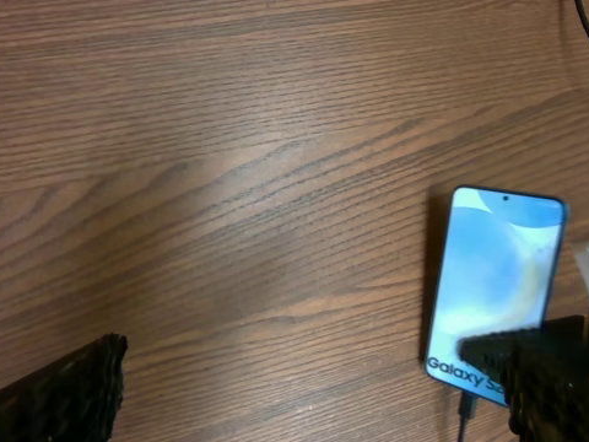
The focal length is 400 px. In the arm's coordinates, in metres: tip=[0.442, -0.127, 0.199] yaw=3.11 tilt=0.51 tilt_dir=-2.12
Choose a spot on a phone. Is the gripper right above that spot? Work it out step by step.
Phone: at (506, 228)
Going straight down, the gripper lands at: (244, 261)
Error right in the picture ≈ 0.175 m
Error up in the picture ≈ 0.026 m
Picture right, in the arm's axes = (cos(yaw), sin(yaw)) = (cos(3.11), sin(3.11)) = (-1.000, 0.032)
Picture up, in the arm's axes = (-sin(yaw), cos(yaw)) = (-0.032, -1.000)
Move = error right × picture right + error up × picture up = 0.175 × (-1.000, 0.032) + 0.026 × (-0.032, -1.000) = (-0.176, -0.020) m
Target = tip + move = (0.442, -0.127) + (-0.176, -0.020) = (0.266, -0.147) m
Distance to move = √((-0.176)² + (-0.020)²) = 0.177 m
Lined up (within 0.02 m)? 0.177 ≥ 0.02, so no
